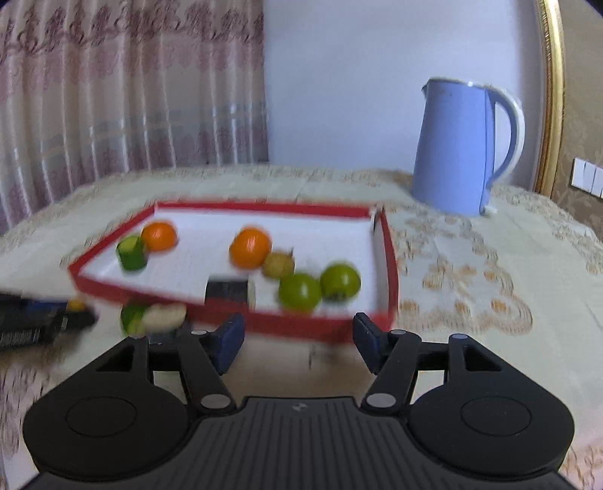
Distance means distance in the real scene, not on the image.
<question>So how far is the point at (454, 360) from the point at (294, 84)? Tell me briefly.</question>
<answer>134.0 cm or so.</answer>
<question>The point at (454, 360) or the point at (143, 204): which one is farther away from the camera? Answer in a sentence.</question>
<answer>The point at (143, 204) is the farther one.</answer>
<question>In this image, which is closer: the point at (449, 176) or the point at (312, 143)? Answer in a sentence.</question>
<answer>I'd say the point at (449, 176).</answer>
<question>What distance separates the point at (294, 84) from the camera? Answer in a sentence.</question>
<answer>The camera is 114.5 cm from the point at (294, 84).</answer>
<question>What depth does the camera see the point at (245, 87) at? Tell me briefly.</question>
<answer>About 120.1 cm from the camera.</answer>
